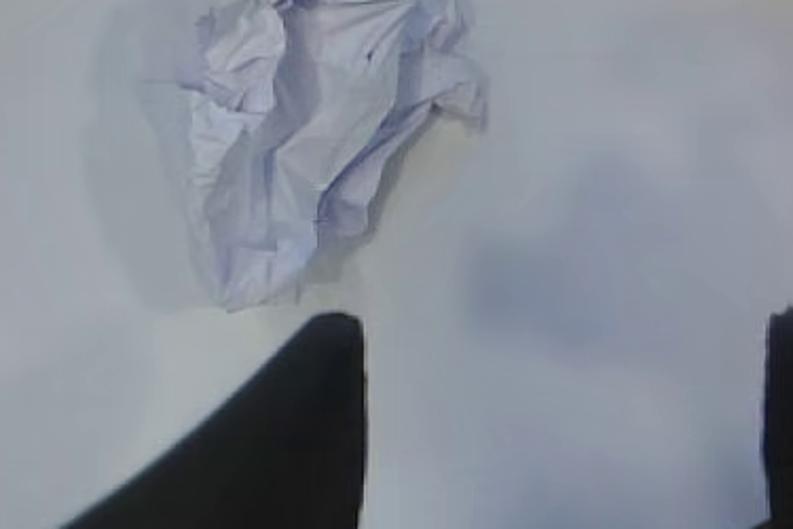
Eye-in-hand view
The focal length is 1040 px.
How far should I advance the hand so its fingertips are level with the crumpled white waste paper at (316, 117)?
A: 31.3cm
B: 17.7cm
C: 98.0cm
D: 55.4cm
B
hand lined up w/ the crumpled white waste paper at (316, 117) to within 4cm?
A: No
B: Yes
A
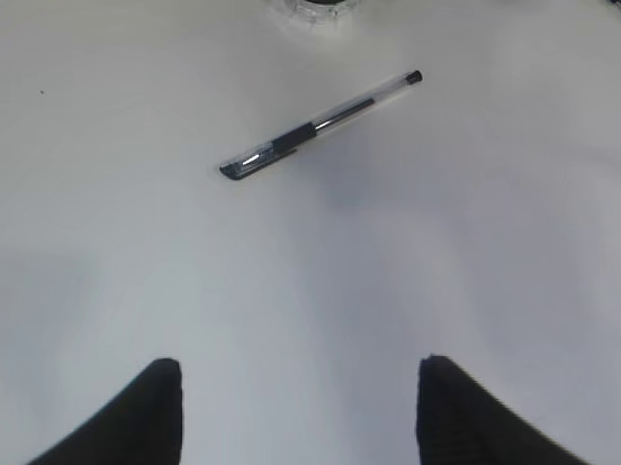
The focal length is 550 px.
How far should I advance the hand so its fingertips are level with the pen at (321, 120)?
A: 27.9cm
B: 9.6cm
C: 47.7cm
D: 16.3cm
A
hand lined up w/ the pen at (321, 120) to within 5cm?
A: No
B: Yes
B
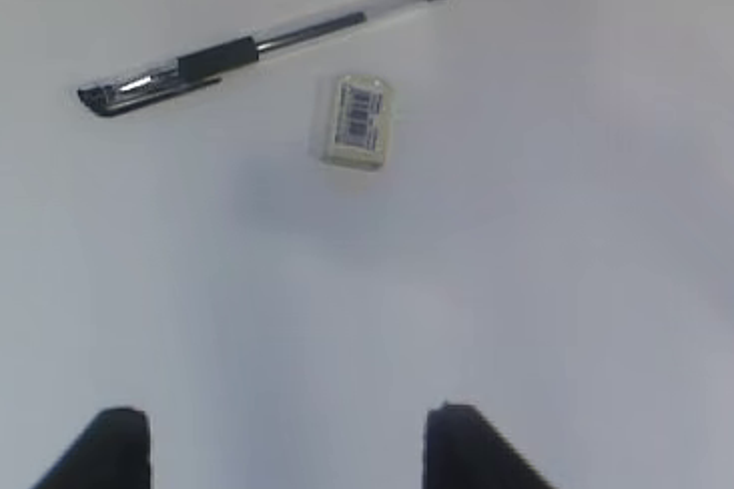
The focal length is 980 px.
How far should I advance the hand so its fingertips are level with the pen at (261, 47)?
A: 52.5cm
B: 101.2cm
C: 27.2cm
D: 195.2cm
C
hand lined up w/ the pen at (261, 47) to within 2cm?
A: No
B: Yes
B
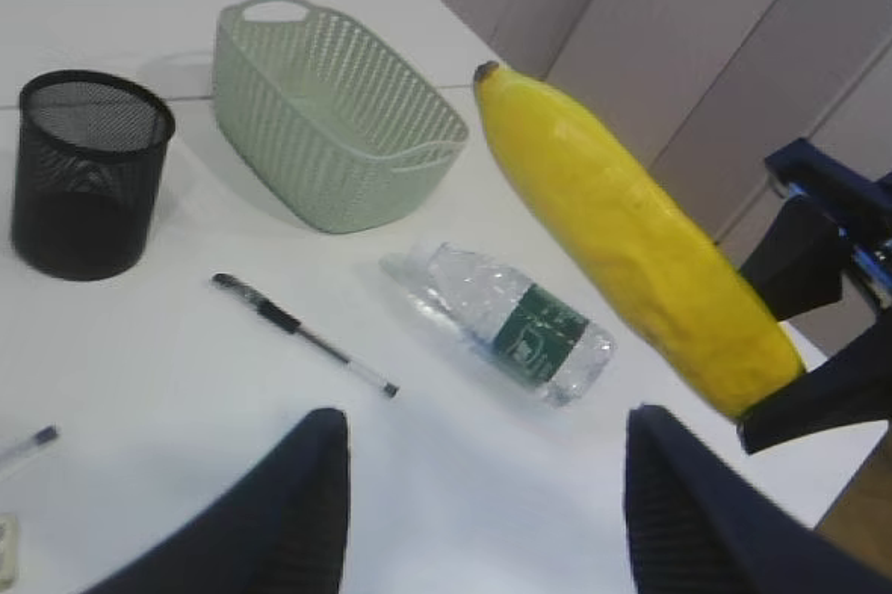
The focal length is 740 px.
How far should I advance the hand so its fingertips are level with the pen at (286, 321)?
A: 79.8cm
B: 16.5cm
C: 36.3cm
C
